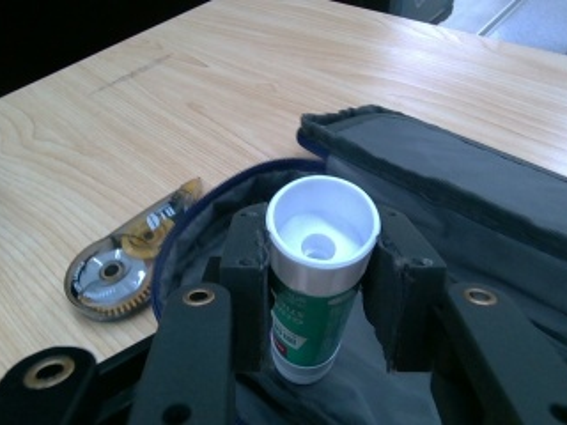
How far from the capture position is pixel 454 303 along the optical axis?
0.068 m

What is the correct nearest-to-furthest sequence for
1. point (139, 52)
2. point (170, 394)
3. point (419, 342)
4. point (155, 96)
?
point (170, 394) < point (419, 342) < point (155, 96) < point (139, 52)

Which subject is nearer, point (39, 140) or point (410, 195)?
point (410, 195)

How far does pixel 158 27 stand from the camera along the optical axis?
0.442 m

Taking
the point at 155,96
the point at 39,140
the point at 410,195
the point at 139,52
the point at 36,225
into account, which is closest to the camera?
the point at 410,195

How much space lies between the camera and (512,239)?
6.46 inches

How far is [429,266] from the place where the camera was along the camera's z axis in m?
0.074

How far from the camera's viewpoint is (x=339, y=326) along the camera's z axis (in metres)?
0.112

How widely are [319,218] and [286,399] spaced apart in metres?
0.088

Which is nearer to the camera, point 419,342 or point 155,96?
point 419,342

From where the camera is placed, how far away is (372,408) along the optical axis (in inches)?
5.94

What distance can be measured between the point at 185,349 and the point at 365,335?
0.433ft

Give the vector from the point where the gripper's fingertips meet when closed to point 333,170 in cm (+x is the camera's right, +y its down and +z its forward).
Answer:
(1.8, -2.9, 9.8)

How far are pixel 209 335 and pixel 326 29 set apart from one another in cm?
41.3

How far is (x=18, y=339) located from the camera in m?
0.194

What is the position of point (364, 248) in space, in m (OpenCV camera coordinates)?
(0.018, 0.008, 0.084)

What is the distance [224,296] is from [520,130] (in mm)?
283

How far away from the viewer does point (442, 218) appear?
183 mm

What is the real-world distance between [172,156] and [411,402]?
219 mm

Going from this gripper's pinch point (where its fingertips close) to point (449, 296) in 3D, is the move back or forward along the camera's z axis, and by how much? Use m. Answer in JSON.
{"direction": "back", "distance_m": 0.042}

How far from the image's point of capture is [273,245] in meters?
0.088

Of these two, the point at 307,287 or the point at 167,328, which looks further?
the point at 307,287

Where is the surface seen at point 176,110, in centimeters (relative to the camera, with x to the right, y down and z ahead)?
(-9.0, -8.6, 32.3)

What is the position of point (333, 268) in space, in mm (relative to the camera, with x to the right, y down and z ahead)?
(11, 12, 83)

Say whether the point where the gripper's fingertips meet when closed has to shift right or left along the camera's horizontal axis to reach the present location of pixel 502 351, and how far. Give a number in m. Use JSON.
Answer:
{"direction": "right", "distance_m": 0.023}

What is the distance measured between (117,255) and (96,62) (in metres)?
0.277

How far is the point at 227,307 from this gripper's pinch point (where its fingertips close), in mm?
50
